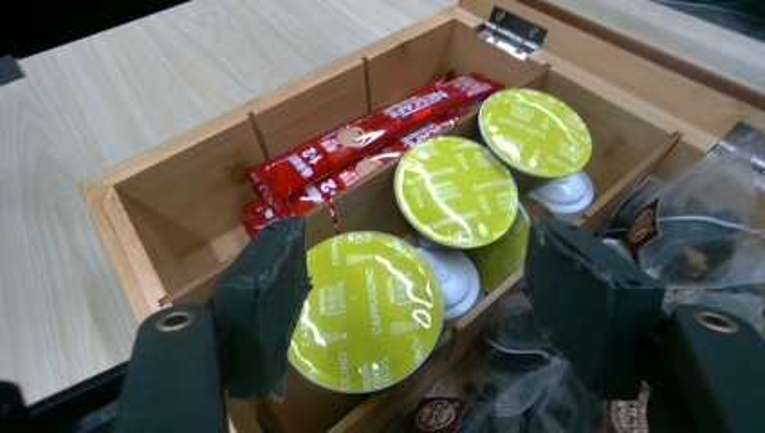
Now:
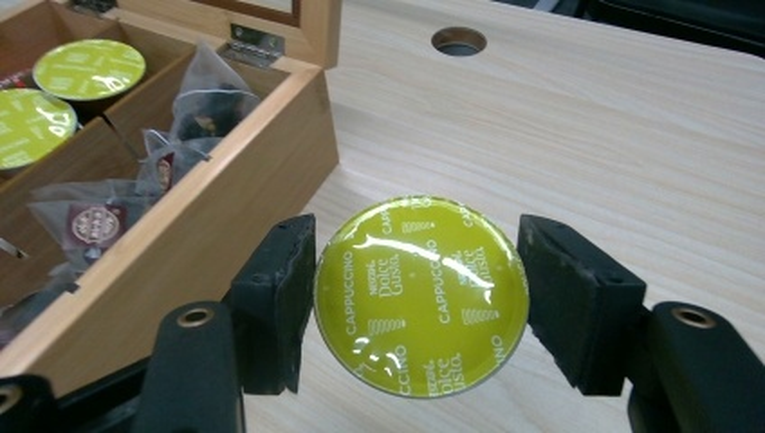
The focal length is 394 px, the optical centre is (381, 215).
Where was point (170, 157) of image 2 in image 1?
hidden
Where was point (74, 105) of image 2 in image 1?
[515, 175]
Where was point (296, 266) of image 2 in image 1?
on the gripper
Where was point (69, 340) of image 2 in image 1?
out of view
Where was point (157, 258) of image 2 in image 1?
out of view
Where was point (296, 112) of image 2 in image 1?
out of view
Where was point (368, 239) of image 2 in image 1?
moved
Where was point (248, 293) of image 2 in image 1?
on the gripper
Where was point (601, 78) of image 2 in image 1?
out of view
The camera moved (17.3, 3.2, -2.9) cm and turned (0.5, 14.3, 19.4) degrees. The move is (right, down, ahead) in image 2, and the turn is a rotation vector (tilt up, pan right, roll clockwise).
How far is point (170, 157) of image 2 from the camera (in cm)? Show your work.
In image 1: hidden, so can't triangulate
Estimated depth ≈ 17.4 cm
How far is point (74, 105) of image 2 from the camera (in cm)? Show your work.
In image 1: (515, 175)
Lens distortion: small
Corrected for the turn = (515, 175) rotated by (-0.5, -14.3, -19.4) degrees = (395, 156)
Disparity in x = 395 − 74 = 321 px
Pixels from centre = 395 − 381 = 14 px
Depth = (focal length × move right − pixels from centre × move ahead) ÷ disparity = (394 × 17.3 − 14 × (-2.9)) ÷ 321 = (6816.2 − (-40.6)) ÷ 321 = 6856.8 ÷ 321 = 21.4 cm
